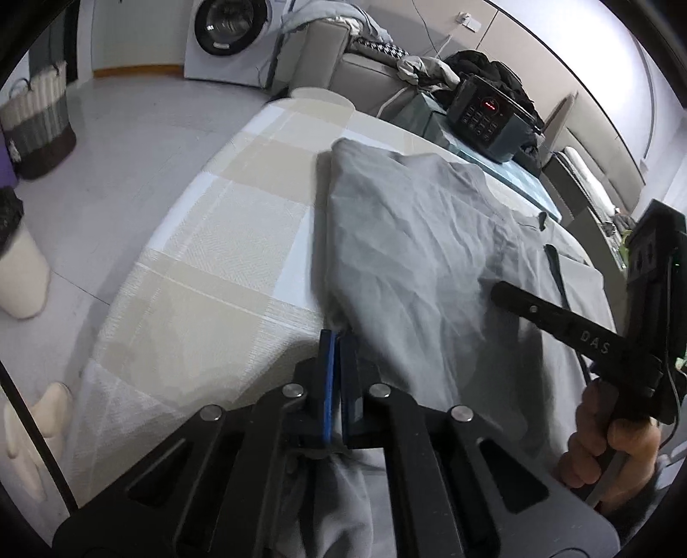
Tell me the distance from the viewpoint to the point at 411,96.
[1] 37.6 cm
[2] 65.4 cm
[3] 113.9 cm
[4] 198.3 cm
3
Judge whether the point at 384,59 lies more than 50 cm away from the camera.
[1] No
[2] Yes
2
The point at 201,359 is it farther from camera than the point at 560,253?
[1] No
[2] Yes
1
